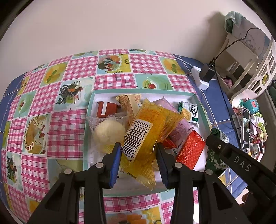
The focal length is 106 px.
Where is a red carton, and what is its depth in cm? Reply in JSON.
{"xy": [107, 108], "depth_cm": 22.3}
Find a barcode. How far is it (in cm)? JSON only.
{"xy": [146, 127], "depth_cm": 10.9}
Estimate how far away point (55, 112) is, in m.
0.230
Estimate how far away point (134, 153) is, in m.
0.101
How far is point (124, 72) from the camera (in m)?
0.325
